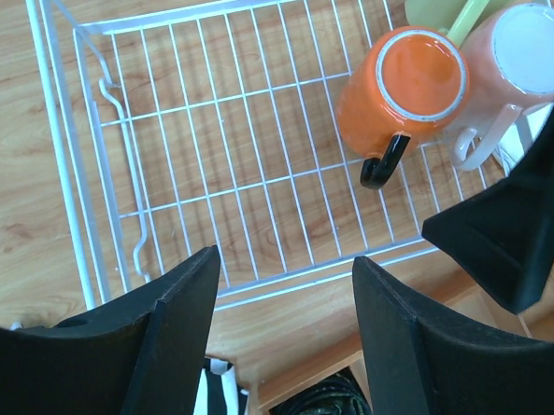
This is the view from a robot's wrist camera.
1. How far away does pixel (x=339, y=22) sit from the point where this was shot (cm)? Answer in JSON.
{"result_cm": 40.2}
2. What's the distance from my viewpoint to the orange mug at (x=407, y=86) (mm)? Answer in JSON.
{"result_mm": 265}
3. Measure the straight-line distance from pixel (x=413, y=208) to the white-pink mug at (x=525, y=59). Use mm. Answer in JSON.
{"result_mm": 171}
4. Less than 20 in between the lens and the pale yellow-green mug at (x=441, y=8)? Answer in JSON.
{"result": true}
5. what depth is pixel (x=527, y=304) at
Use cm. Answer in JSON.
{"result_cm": 16.5}
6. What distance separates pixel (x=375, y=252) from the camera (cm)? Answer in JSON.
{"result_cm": 37.1}
